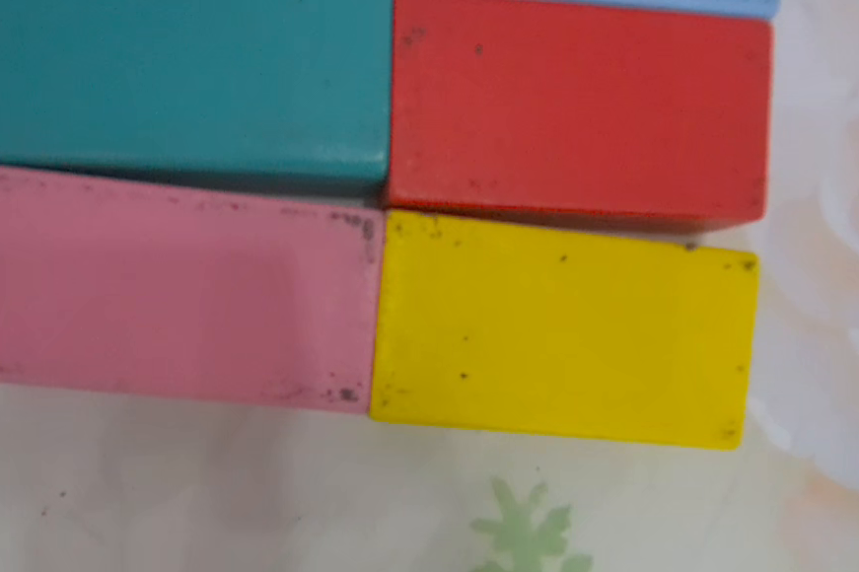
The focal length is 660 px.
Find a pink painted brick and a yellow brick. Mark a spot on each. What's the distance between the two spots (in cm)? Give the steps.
Pink painted brick: at (122, 286), depth ≈ 9.5 cm
Yellow brick: at (536, 330), depth ≈ 10.2 cm
Gap in the image plane ≈ 6.1 cm
Depth gap = 10.2 - 9.5 = 0.7 cm
Distance = √(gap in the image plane² + depth gap²) = √(6.1² + 0.7²) = 6.1 cm
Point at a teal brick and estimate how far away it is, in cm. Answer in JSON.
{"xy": [175, 64], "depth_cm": 9.4}
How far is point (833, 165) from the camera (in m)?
0.122
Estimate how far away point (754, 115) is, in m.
0.104
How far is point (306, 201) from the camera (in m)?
0.097
